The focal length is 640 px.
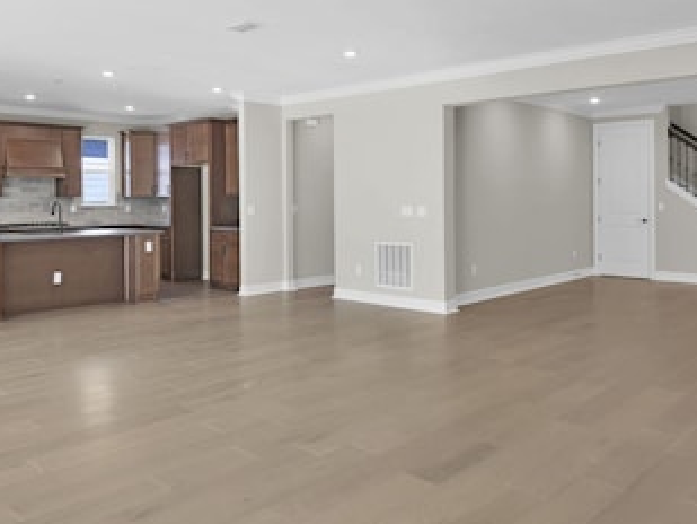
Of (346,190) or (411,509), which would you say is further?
(346,190)

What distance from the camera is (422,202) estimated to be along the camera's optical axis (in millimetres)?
7326

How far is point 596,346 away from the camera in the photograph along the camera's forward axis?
568 cm

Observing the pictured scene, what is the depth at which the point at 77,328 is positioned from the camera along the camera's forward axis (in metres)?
6.38

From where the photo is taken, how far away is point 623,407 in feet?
13.5

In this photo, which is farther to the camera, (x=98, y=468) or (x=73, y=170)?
(x=73, y=170)

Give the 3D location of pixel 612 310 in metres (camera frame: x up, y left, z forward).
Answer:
(-0.49, -2.90, 7.36)

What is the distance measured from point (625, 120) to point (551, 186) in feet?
5.98

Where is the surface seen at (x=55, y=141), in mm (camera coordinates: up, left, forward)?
(1873, 4517, 9456)

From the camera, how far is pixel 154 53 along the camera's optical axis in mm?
5768

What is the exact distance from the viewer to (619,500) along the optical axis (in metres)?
2.91

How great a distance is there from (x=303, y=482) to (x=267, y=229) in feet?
20.0

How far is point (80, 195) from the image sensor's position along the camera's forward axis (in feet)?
33.0

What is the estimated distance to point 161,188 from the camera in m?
10.7

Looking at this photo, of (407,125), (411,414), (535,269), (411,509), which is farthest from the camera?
(535,269)

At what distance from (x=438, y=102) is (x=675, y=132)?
16.4 ft

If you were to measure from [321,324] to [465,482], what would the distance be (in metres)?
3.70

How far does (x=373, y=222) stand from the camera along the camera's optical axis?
7882 millimetres

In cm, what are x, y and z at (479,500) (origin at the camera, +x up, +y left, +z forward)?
(-99, -54, 289)

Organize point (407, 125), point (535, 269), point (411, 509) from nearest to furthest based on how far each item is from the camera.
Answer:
1. point (411, 509)
2. point (407, 125)
3. point (535, 269)

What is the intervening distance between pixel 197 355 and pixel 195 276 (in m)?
5.63

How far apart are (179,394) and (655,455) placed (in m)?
2.79

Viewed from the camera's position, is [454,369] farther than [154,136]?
No
